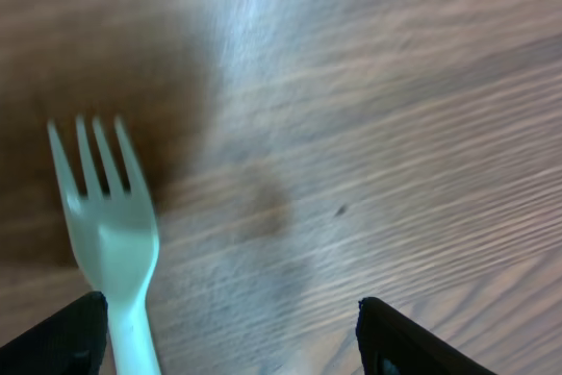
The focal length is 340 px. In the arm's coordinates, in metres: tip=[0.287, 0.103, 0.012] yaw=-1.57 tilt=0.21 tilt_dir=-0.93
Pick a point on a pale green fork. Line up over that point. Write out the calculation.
Pale green fork: pixel (110, 219)
Going straight down, the gripper lands at: (221, 264)
Error right in the image ≈ -0.034 m
Error up in the image ≈ 0.021 m
Image right, in the arm's axes = (cos(yaw), sin(yaw)) = (cos(-1.57), sin(-1.57)) = (0.001, -1.000)
Image up, in the arm's axes = (-sin(yaw), cos(yaw)) = (1.000, 0.001)
Move = error right · image right + error up · image up = -0.034 · (0.001, -1.000) + 0.021 · (1.000, 0.001) = (0.021, 0.034) m
Goal = tip + move = (0.287, 0.103) + (0.021, 0.034) = (0.308, 0.137) m
Length of the move = √(0.021² + 0.034²) = 0.040 m
Already lined up (within 0.02 m)? 0.040 ≥ 0.02, so no
